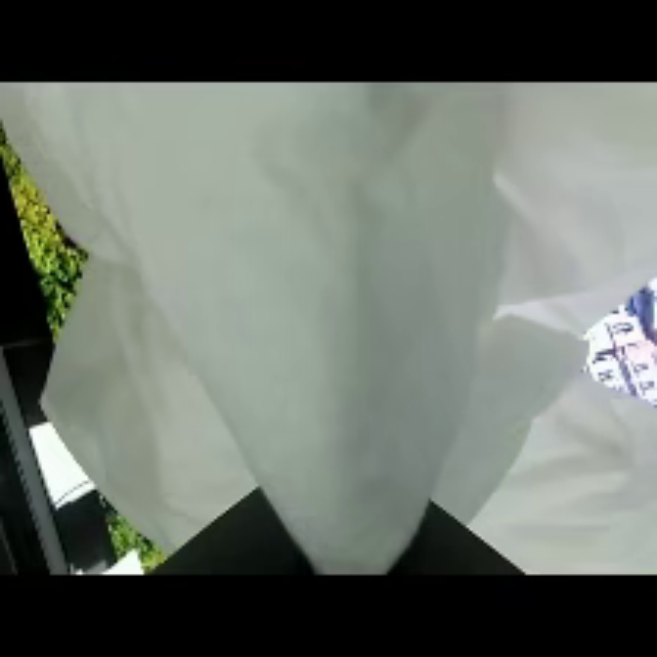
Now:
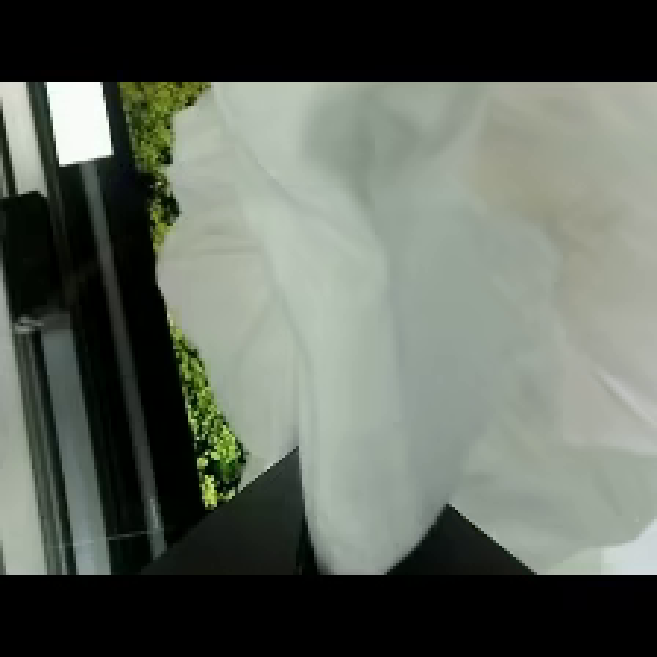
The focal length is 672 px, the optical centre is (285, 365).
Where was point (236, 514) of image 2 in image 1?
on the gripper
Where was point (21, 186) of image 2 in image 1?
out of view
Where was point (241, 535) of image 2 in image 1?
on the gripper
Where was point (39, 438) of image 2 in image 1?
out of view
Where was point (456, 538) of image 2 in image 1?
on the gripper
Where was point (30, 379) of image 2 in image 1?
out of view
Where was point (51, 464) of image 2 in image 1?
out of view
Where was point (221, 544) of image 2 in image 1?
on the gripper
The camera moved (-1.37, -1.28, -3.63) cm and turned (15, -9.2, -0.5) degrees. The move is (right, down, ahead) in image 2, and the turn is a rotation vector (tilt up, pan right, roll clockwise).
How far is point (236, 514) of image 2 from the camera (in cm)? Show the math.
Same point in image 1: it moves with the camera, so can't triangulate
Estimated depth ~ 13.0 cm
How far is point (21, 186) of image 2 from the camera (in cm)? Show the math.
Same point in image 1: out of view, so can't triangulate
Estimated depth ~ 52.4 cm
